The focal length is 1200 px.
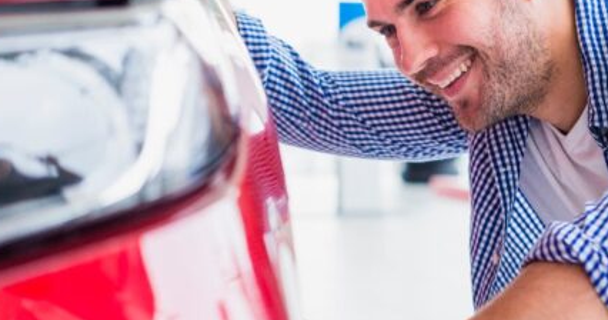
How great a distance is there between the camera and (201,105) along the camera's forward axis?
61 centimetres

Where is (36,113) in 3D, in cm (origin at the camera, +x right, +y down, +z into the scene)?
(-12, -2, 56)

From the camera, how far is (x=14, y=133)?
0.55m

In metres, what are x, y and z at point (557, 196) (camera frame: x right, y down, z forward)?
(0.34, 0.05, 1.60)

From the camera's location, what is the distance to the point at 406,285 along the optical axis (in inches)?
161

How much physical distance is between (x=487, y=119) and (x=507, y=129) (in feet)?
0.33

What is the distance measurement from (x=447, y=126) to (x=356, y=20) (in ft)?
16.8

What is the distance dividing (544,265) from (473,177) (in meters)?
0.55

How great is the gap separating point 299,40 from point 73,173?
8.08 metres

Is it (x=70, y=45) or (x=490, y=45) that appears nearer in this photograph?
(x=70, y=45)

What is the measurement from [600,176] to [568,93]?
115 millimetres

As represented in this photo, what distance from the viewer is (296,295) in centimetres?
66

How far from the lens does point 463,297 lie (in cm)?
384

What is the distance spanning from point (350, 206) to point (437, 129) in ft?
14.4

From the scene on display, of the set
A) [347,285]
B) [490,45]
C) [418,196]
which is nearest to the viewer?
[490,45]

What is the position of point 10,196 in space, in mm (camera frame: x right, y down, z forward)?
(-132, 16, 548)

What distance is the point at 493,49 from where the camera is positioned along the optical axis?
58.5 inches

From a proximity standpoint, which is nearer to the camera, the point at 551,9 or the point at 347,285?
the point at 551,9

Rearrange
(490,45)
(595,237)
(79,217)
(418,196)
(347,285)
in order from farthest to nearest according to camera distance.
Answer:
1. (418,196)
2. (347,285)
3. (490,45)
4. (595,237)
5. (79,217)

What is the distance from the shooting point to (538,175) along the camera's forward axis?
1.62 meters

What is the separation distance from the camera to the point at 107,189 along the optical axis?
1.86 ft

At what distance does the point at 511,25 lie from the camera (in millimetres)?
1510
